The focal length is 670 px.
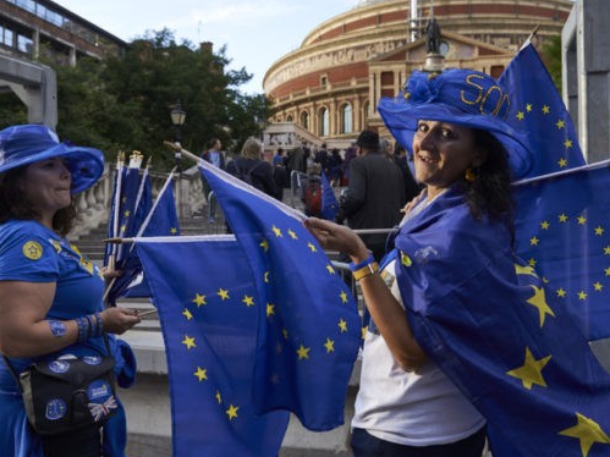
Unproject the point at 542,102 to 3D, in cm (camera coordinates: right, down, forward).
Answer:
(109, -58, 304)

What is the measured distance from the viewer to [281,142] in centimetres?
5200

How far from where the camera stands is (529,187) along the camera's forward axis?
287cm

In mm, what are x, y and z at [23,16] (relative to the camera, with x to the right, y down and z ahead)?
(-26062, -19685, 62361)

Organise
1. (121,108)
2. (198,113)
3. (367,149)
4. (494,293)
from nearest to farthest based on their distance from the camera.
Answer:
(494,293) → (367,149) → (121,108) → (198,113)

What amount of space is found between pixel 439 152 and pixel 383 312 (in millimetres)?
534

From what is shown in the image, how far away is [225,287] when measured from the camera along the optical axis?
260 centimetres

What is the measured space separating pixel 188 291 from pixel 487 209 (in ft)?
3.88

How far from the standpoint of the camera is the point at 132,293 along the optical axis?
320 centimetres

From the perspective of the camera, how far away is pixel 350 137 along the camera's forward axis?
77100mm

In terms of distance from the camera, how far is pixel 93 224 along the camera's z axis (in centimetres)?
1429

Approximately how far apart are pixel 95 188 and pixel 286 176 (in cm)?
517

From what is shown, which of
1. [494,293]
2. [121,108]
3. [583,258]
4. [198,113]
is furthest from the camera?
[198,113]

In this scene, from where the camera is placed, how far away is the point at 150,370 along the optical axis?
4.21 meters

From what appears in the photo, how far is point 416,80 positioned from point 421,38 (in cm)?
7457

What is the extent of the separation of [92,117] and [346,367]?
1170 inches

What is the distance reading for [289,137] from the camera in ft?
176

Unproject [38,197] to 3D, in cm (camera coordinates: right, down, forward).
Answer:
(-96, -11, 245)

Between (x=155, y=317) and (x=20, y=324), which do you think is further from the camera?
(x=155, y=317)

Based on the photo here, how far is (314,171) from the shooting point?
1572 cm

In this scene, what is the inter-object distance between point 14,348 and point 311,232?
3.35 feet

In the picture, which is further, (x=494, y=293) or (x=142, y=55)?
(x=142, y=55)

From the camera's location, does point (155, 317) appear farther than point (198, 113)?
No
